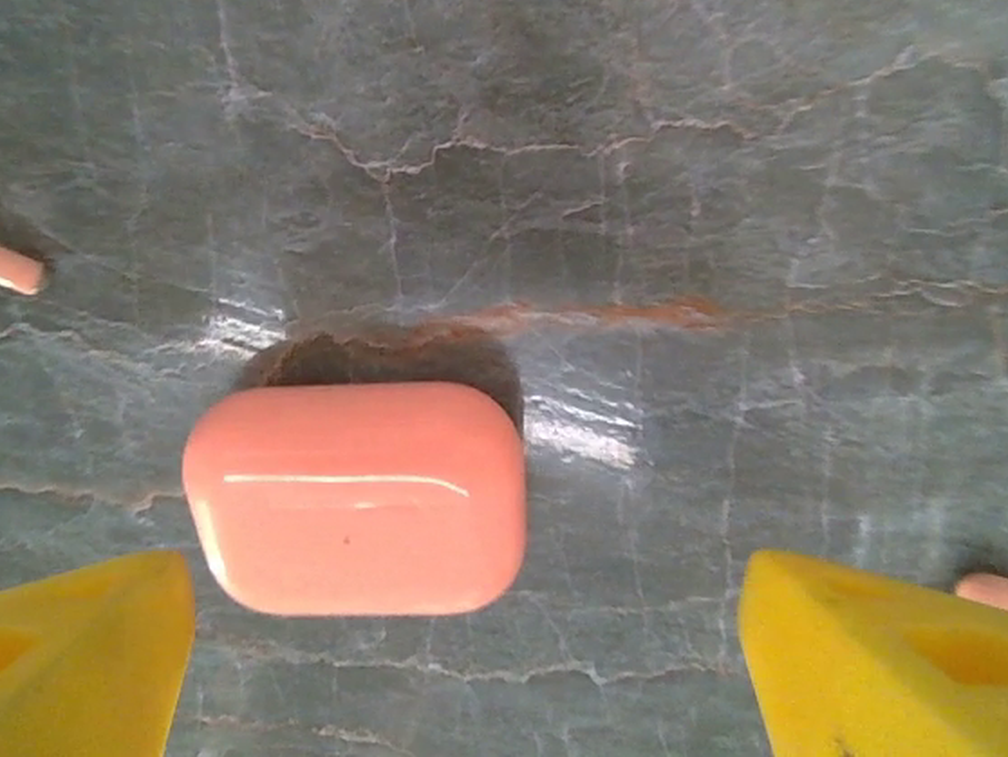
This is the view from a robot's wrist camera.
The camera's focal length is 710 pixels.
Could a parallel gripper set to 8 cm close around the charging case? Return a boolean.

true

